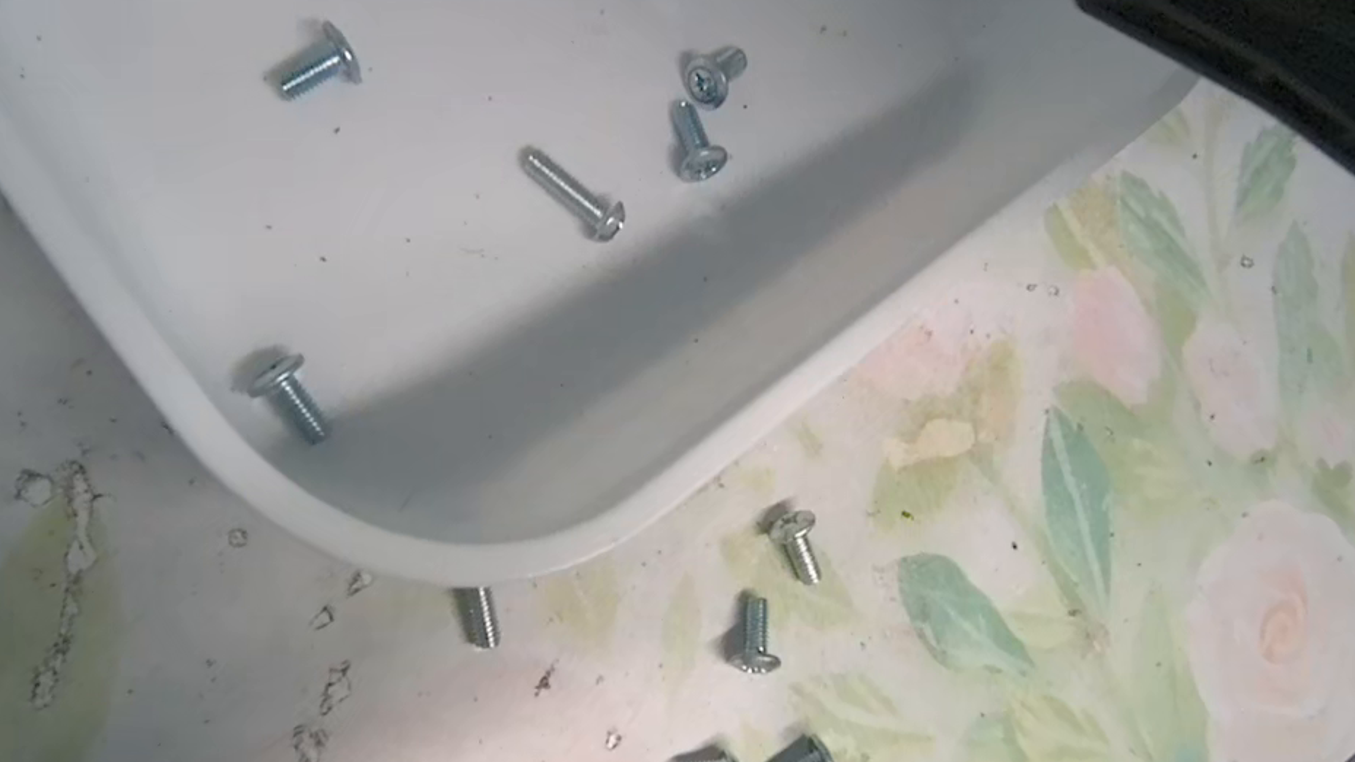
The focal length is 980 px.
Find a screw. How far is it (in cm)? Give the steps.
Pixel: (543, 170)
Edge pixels: (522, 166), (619, 229)
Apparent span = sqrt((619 - 522)^2 + (229 - 166)^2) = 116 px
True span: about 2.4 cm
Distance = focal length * true span / apparent span = 980 * 2.4 / 116 = 20.3 cm
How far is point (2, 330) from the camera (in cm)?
17.5
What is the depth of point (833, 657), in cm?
24.0
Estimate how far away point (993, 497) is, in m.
0.27
